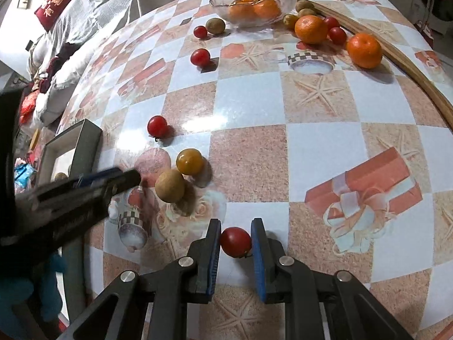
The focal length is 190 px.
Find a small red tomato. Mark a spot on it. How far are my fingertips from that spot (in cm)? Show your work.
Where the fingertips would meet: at (236, 229), depth ≈ 12.9 cm
Small red tomato: at (236, 241), depth ≈ 11.3 cm
Forward = object depth - fingertip depth = 11.3 - 12.9 = -1.6 cm
Right of the fingertips ≈ 0.0 cm
Down from the fingertips ≈ 0.3 cm
Straight-line distance = √(forward² + right² + down²) = √((-1.6)² + 0.0² + 0.3²) = 1.6 cm
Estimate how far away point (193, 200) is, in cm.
15.6
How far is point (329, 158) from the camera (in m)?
0.133
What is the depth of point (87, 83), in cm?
32.8
